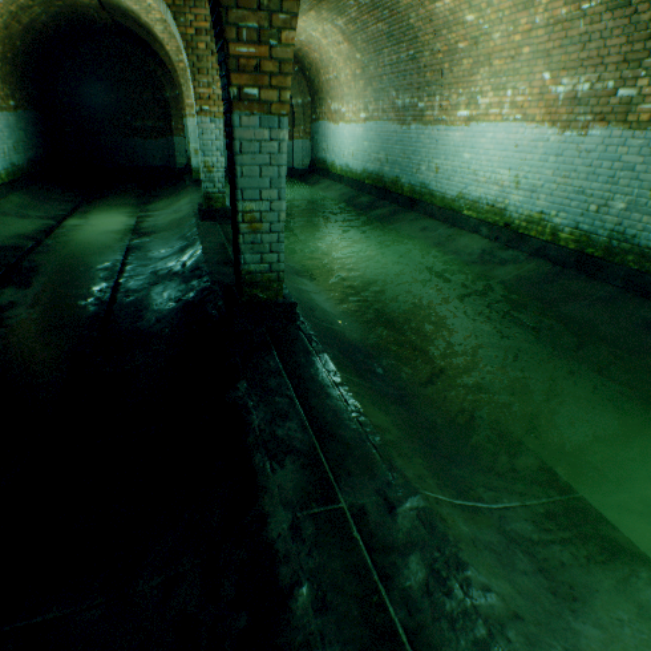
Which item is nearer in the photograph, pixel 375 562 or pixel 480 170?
pixel 375 562

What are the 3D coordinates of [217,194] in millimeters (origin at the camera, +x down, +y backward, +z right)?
(-2528, -8220, -2119)

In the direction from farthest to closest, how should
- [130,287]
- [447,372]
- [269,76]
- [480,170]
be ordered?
[480,170] → [130,287] → [447,372] → [269,76]

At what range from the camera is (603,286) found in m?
5.76

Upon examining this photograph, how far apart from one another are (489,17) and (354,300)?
5.31 metres

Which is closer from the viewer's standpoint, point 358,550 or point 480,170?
point 358,550

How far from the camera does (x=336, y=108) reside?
14.6 m

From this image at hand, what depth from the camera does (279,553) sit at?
1893 millimetres

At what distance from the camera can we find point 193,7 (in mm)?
6656

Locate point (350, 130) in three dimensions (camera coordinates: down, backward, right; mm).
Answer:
(-6175, -13787, 739)

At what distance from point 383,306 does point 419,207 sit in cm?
500

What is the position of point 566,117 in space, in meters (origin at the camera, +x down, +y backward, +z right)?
(-2.96, -6.36, 3.42)

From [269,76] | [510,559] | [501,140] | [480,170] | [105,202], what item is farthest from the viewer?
[105,202]

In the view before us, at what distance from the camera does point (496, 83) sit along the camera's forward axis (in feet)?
24.7

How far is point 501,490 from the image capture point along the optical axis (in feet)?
9.00

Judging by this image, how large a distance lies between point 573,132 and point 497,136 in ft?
5.24

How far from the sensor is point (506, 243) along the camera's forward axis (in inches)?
297

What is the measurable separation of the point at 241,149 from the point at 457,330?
133 inches

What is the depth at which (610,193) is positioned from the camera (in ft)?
19.2

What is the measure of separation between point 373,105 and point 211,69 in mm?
5930

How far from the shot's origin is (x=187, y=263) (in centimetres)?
620

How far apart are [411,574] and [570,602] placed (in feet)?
2.86

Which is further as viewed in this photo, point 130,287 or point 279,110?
point 130,287
